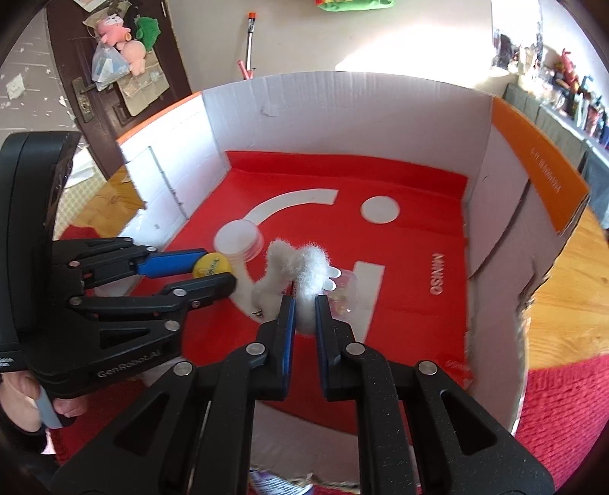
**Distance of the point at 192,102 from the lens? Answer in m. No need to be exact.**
0.19 m

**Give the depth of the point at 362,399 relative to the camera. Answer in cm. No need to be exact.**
5 cm

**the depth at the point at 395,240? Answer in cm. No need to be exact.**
17 cm

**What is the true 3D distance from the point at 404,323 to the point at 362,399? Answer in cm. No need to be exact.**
9 cm

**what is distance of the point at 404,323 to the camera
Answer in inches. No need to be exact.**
5 in

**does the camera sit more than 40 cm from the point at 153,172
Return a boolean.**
False

